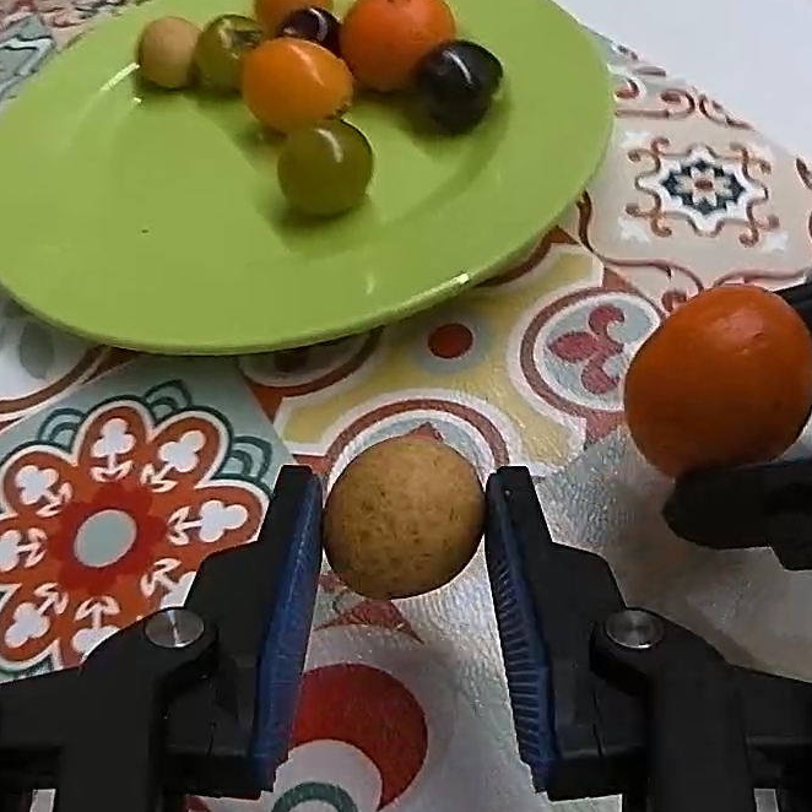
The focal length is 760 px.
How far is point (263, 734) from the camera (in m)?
0.07
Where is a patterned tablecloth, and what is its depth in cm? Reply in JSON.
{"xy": [118, 531], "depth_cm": 16.4}
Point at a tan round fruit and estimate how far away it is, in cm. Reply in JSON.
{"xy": [406, 515], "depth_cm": 11.1}
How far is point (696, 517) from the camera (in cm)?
12.6
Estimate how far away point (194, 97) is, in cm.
27.1
